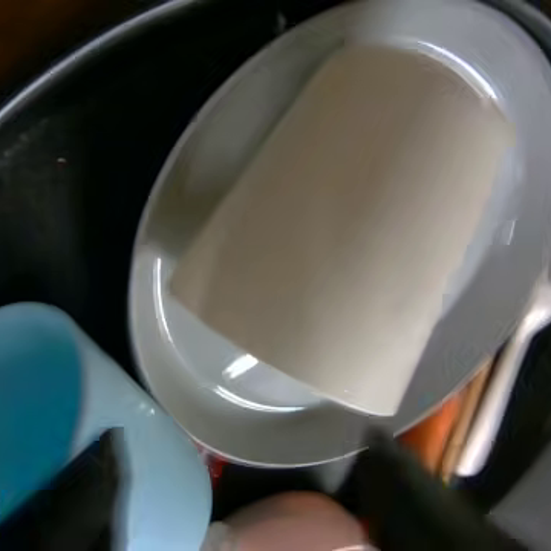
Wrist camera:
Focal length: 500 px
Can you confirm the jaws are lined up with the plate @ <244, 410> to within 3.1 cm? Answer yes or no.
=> No
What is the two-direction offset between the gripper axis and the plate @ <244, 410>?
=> In the end effector's frame, pointing the fingers straight at the plate @ <244, 410> calls for a shift of 0.1 cm left and 7.1 cm down.
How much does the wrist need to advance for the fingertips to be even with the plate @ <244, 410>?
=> In the gripper's forward direction, the gap from the tips to the plate @ <244, 410> measures 9.3 cm.
